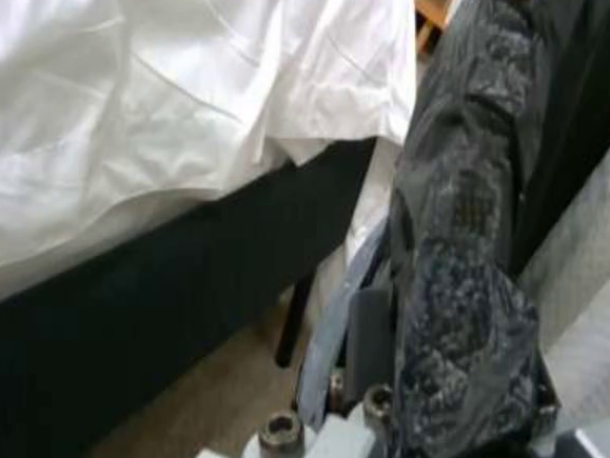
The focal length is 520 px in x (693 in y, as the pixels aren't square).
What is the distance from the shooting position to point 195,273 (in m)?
0.48

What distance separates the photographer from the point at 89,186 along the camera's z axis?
323mm

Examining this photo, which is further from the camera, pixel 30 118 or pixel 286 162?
pixel 286 162

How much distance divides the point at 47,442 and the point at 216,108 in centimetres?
23.4

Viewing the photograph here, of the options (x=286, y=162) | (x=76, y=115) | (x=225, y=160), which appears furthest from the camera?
(x=286, y=162)

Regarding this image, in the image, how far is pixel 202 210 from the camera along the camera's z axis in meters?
0.46

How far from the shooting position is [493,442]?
81mm

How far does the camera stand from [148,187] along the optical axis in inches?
14.32

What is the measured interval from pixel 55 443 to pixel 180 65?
248mm

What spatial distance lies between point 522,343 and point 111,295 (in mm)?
365

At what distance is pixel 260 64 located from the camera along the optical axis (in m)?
0.39

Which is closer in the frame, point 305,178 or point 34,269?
point 34,269

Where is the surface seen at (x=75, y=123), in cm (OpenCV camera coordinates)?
(-12.2, -4.2, 30.2)

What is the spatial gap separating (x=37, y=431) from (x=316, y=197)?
0.33 m

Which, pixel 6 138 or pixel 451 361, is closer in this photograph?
pixel 451 361

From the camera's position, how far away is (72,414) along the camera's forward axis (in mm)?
425

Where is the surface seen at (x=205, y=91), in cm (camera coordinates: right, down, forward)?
(-6.4, -6.8, 36.3)

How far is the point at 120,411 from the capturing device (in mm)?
477

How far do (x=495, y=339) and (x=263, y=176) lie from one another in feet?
1.41

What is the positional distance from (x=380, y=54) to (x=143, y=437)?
0.47m

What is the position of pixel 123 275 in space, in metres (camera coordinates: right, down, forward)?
(-0.134, 0.027, 0.409)

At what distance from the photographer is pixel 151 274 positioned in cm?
43.1

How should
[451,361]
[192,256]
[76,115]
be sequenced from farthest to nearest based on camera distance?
[192,256] → [76,115] → [451,361]
